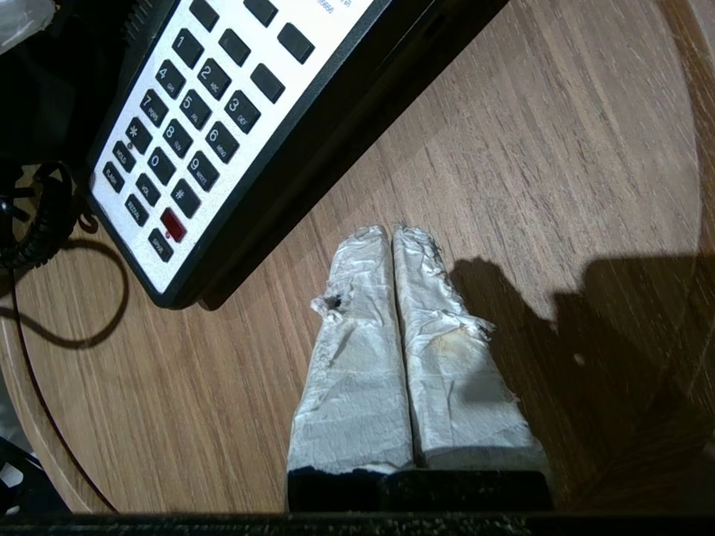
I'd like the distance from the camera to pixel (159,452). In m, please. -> 0.255 m
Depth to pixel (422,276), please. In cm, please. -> 9.9 cm
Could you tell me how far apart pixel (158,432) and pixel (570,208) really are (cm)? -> 23.0 cm
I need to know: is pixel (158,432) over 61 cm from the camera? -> no
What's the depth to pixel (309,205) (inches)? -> 8.6 in
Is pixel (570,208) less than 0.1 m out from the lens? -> no
